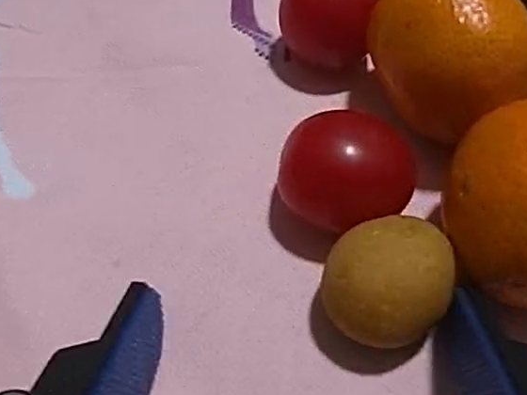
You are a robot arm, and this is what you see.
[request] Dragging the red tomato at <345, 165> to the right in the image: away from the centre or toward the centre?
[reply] away from the centre
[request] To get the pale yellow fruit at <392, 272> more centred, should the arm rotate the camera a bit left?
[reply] no
